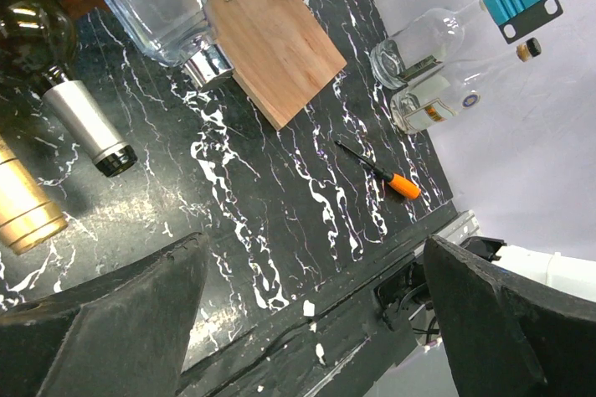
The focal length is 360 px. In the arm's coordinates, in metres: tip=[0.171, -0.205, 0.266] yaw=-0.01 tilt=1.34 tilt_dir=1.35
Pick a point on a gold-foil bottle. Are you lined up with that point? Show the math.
Gold-foil bottle: pixel (15, 208)
Spot straight below the gripper: (132, 297)
Gap right in the picture ≈ -0.098 m
Gap up in the picture ≈ 0.022 m
Picture right, in the arm's axes = (cos(yaw), sin(yaw)) = (cos(-0.01), sin(-0.01)) = (1.000, -0.010)
Picture up, in the arm's axes = (-sin(yaw), cos(yaw)) = (0.010, 1.000)
Move = gap right * picture right + gap up * picture up = -0.098 * (1.000, -0.010) + 0.022 * (0.010, 1.000) = (-0.098, 0.023) m
Goal = tip + move = (0.171, -0.205) + (-0.098, 0.023) = (0.073, -0.182) m
Length of the move = sqrt((-0.098)^2 + 0.023^2) = 0.101 m
Lined up (within 0.02 m)? 0.101 >= 0.02, so no
